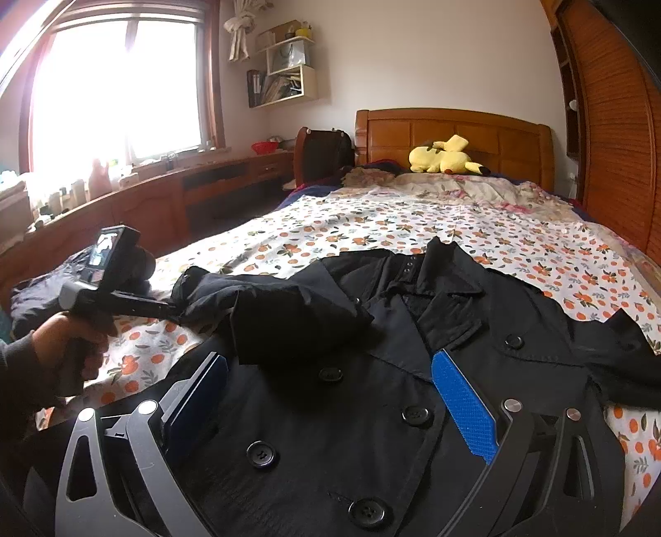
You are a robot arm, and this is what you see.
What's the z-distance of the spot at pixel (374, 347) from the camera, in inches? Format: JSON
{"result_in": 10.7}

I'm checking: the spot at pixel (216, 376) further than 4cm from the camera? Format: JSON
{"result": true}

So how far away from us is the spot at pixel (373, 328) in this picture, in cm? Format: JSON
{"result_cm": 30.1}

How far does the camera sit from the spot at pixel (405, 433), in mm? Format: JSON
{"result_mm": 167}

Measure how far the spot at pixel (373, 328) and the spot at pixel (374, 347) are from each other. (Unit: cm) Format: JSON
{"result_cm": 3.5}

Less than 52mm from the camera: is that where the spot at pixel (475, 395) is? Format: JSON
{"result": false}

